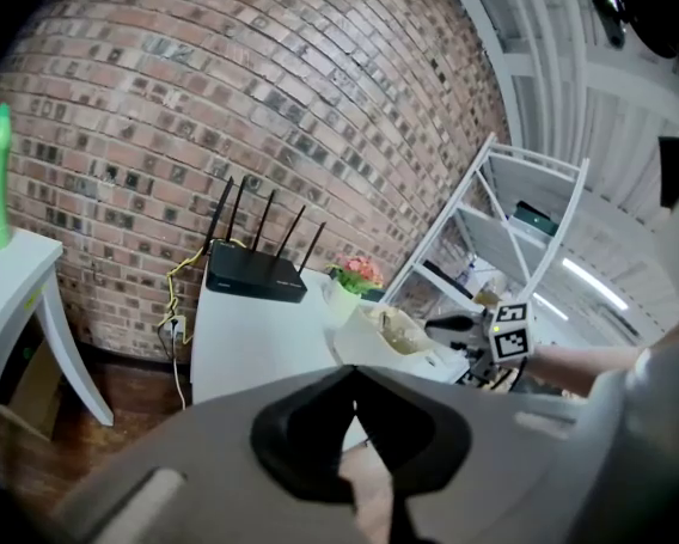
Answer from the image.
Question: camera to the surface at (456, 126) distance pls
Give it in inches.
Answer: 25.9 in

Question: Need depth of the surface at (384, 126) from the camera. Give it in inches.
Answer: 21.6 in

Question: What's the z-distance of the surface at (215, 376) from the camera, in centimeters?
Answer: 20.3 cm

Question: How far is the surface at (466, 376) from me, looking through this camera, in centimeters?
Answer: 189.6 cm

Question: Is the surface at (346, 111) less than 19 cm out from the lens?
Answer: No

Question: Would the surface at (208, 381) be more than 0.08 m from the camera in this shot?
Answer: Yes

